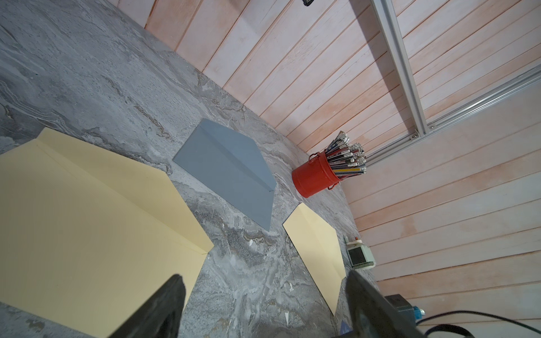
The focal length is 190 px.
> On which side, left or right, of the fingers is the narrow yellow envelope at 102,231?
left
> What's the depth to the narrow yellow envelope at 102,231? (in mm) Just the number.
195
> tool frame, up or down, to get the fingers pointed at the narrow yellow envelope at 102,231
down
